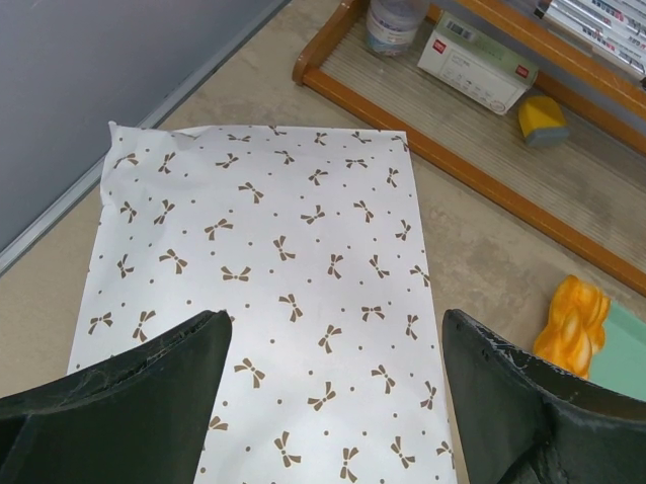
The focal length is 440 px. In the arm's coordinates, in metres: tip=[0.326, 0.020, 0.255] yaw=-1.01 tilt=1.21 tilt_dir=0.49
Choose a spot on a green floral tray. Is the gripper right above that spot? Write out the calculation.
Green floral tray: pixel (643, 367)
Going straight down, the gripper lands at: (300, 357)
Gap right in the image ≈ 0.358 m
Gap up in the image ≈ 0.014 m, after correcting for the viewing angle (in raw pixels, the point is below the landing spot)
Image right, in the arm's axes = (cos(yaw), sin(yaw)) = (cos(-1.01), sin(-1.01)) = (0.532, -0.847)
Image up, in the arm's axes = (-sin(yaw), cos(yaw)) = (0.847, 0.532)
Move = gap right × image right + gap up × image up = 0.358 × (0.532, -0.847) + 0.014 × (0.847, 0.532) = (0.202, -0.296) m
Target = tip + move = (0.326, 0.020) + (0.202, -0.296) = (0.528, -0.276) m
Distance to move = √(0.202² + (-0.296)²) = 0.358 m
Lined up (within 0.02 m)? 0.358 ≥ 0.02, so no
